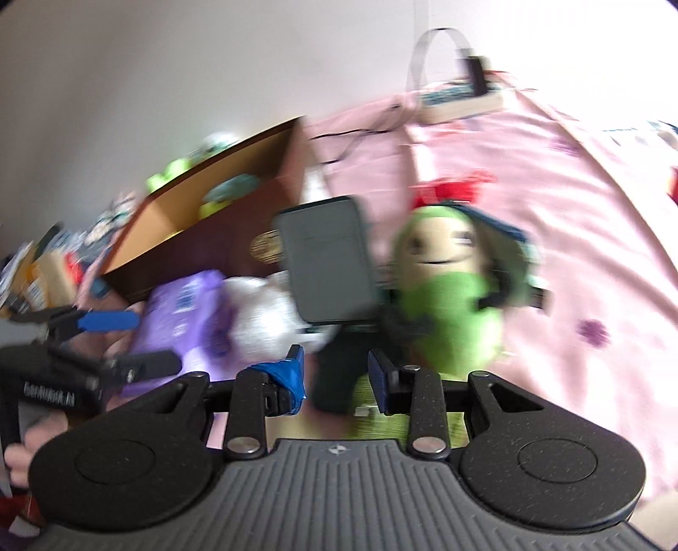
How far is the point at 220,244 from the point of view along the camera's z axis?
0.998ft

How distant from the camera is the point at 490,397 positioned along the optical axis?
72mm

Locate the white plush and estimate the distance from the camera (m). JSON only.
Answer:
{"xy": [263, 313], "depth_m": 0.237}

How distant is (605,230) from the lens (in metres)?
0.222

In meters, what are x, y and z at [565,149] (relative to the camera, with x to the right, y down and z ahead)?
(0.301, -0.168, 0.316)

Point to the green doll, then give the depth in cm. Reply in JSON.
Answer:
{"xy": [448, 288], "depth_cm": 18.7}

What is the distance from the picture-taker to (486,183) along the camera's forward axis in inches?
13.10

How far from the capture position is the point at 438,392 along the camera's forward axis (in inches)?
3.04

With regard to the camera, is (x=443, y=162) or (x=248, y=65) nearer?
(x=443, y=162)

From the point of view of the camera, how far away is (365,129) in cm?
56.3

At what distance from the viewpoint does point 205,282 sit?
320 millimetres

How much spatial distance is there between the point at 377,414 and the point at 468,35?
76.7cm

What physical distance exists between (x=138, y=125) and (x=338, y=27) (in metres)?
0.586

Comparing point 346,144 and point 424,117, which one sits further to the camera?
point 346,144

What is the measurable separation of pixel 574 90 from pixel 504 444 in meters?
0.954

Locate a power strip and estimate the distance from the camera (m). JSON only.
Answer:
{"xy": [461, 99], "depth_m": 0.447}

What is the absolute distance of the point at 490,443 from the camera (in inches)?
2.09

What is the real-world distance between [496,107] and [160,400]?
0.583 metres

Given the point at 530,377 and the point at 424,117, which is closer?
the point at 530,377

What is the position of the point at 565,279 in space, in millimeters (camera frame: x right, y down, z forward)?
(190, 3, 217)
